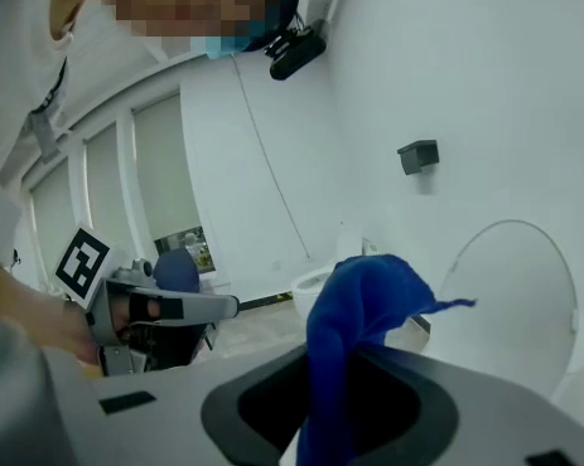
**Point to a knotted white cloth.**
No knotted white cloth visible.

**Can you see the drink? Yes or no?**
No.

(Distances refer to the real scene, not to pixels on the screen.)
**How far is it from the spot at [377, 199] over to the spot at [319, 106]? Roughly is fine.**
About 116 cm.

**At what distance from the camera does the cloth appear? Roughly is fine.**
About 8 cm.

